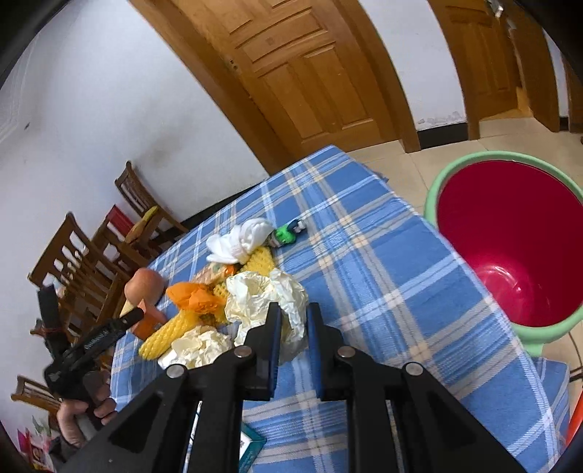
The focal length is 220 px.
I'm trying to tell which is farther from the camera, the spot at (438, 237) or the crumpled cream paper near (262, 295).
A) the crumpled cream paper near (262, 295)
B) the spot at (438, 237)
B) the spot at (438, 237)
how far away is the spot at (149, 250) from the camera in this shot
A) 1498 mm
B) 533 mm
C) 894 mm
A) 1498 mm
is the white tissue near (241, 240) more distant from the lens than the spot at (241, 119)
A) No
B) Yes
A) No
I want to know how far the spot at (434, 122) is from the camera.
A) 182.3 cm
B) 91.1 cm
B) 91.1 cm
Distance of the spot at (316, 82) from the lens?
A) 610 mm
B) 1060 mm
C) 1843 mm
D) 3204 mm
B) 1060 mm
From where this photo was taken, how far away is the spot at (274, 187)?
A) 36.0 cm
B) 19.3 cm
A) 36.0 cm
